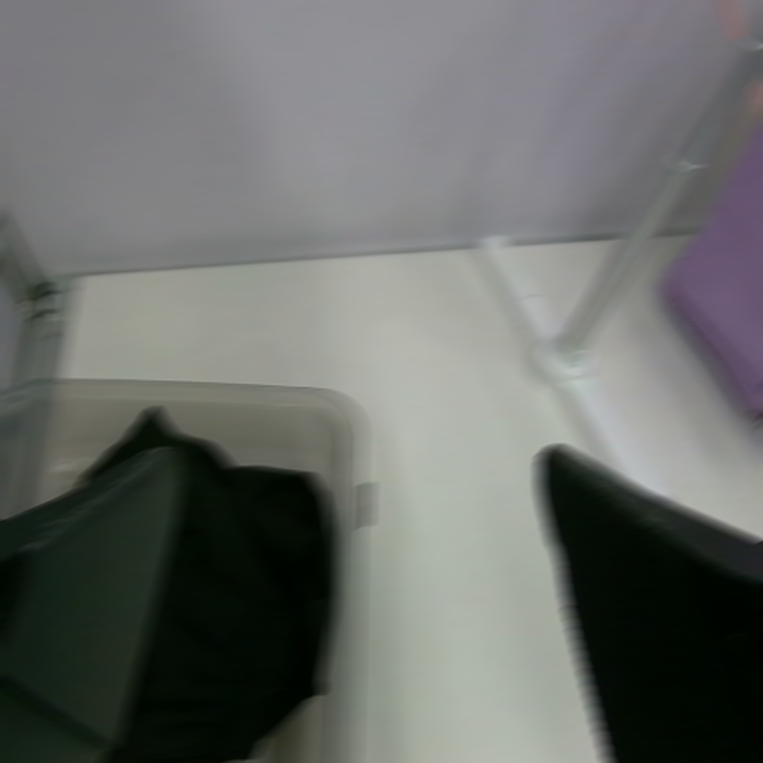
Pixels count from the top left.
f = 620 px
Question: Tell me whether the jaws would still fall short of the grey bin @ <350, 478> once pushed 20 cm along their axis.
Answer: No.

